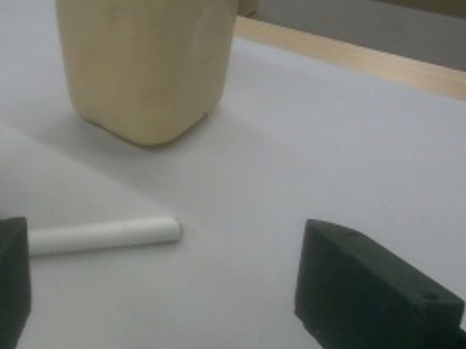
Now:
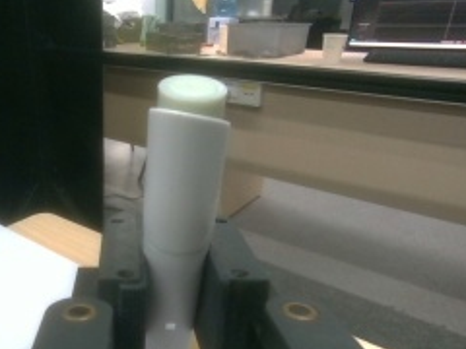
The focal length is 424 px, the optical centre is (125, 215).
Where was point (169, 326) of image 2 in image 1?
moved
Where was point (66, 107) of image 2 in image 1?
out of view
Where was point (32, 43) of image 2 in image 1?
out of view
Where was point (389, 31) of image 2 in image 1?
out of view
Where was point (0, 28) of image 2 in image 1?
out of view
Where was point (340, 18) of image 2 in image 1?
out of view
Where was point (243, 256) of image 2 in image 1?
on the gripper
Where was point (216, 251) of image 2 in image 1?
on the gripper
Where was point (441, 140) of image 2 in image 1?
out of view
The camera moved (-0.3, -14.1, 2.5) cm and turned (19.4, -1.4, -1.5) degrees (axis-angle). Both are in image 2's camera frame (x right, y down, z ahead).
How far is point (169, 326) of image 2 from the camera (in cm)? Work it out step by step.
Match in image 1: it moved, so can't triangulate
Estimated depth ~ 9.0 cm
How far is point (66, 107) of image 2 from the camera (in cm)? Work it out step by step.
Match in image 1: out of view, so can't triangulate
Estimated depth ~ 141.1 cm
